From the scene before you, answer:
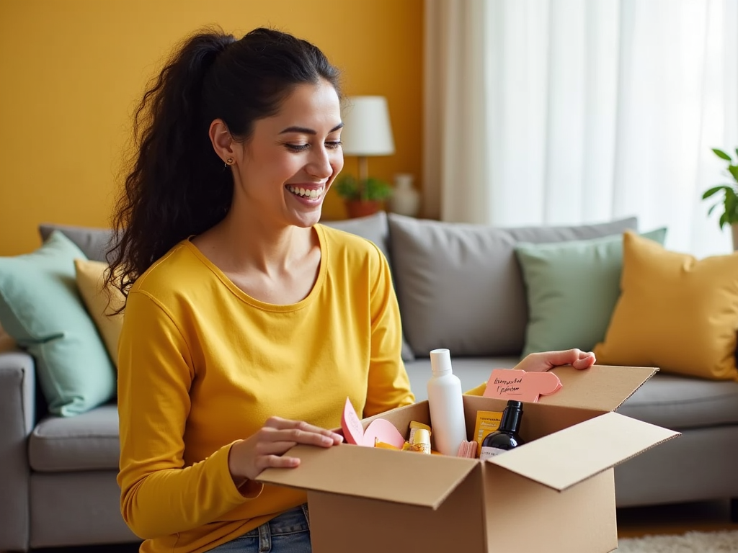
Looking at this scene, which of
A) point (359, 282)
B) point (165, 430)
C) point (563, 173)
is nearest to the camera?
point (165, 430)

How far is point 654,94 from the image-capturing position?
321cm

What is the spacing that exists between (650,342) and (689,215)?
2.59 ft

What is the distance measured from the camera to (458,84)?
4.17 metres

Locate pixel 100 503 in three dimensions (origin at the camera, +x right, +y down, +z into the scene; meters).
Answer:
(-0.72, 0.61, 2.35)

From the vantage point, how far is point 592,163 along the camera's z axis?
350 cm

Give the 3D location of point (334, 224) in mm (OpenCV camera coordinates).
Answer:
(-124, -189, 3154)

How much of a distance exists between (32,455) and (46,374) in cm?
22

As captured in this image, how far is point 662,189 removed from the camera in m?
3.23

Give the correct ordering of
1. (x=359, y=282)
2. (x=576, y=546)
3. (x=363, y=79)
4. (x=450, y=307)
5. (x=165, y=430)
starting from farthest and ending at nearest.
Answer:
(x=363, y=79) > (x=450, y=307) > (x=359, y=282) > (x=165, y=430) > (x=576, y=546)

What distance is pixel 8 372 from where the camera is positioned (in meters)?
2.30

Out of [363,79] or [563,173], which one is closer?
[563,173]

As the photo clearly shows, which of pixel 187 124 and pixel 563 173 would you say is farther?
pixel 563 173

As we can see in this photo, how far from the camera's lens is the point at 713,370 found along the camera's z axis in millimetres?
2543

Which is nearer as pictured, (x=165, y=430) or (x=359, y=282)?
(x=165, y=430)

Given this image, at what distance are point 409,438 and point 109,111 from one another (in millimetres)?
3602

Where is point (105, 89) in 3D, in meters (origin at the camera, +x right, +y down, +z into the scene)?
(-1.29, -0.91, 4.27)

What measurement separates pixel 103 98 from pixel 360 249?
324cm

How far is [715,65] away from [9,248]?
10.6 ft

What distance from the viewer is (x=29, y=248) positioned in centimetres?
423

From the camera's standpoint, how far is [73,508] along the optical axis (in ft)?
7.72

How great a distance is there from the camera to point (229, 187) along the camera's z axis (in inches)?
54.0

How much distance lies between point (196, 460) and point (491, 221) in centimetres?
292
